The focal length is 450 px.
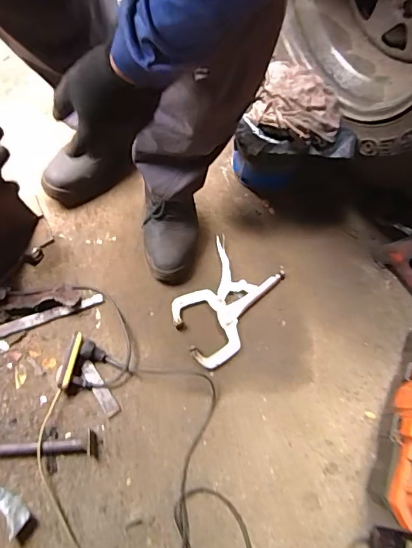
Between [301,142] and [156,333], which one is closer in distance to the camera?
[301,142]

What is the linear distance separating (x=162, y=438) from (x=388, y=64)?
872 millimetres

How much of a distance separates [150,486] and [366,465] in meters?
0.426

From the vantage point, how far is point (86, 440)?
0.849m

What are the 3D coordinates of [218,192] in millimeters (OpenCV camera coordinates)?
(29, -189, 1037)

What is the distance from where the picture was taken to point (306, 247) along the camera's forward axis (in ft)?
3.295

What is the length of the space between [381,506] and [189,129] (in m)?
0.757

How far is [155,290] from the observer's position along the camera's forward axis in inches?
37.99

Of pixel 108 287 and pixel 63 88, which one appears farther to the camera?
pixel 108 287

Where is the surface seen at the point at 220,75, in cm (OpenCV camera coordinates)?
(1.7, -23.5, 53.6)

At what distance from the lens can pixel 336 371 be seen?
0.923m

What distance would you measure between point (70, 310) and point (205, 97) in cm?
55.3

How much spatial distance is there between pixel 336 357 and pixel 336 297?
129 mm

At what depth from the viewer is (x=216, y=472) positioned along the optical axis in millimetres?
855

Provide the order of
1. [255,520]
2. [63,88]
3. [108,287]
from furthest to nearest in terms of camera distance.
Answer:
[108,287]
[255,520]
[63,88]

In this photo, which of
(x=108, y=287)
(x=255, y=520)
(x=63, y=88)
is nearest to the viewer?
(x=63, y=88)

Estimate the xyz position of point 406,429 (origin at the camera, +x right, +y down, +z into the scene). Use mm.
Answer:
(334, 260, 740)

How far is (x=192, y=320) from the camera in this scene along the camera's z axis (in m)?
0.931

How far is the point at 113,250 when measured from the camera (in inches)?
39.37

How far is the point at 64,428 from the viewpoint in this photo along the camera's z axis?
2.844 feet

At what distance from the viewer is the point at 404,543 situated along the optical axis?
0.808 meters

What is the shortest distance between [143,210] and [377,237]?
0.546 metres

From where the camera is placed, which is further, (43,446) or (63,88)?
(43,446)
